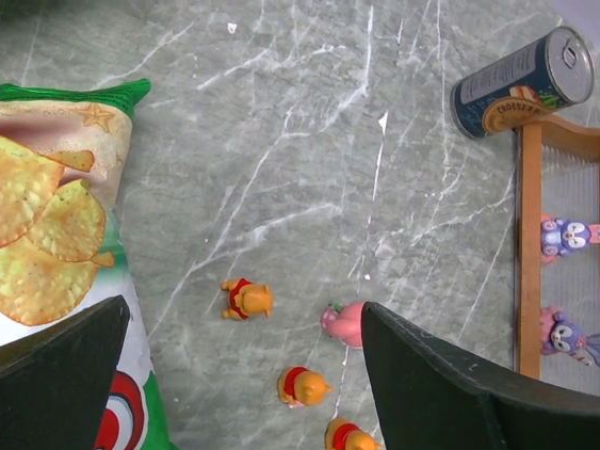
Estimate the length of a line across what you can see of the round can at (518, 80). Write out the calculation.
Physical size ≈ 6.9 cm
Opposite edges: (505, 56), (538, 116)
Apparent size = √((538 - 505)² + (116 - 56)²) = 68 px
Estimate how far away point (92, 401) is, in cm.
12.0
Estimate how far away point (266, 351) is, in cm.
35.3
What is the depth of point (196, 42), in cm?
34.6
